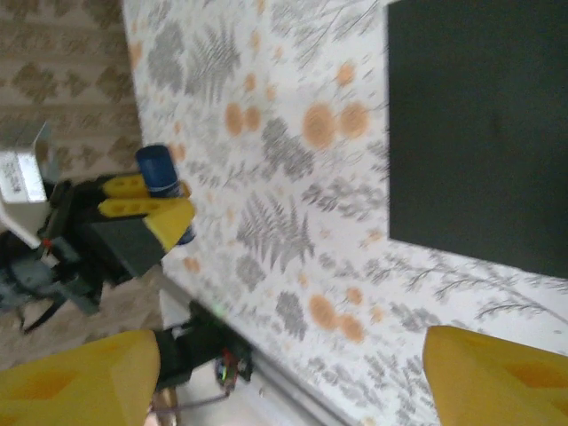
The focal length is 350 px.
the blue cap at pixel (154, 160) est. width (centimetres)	2.4
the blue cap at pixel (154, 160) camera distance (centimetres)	24.2
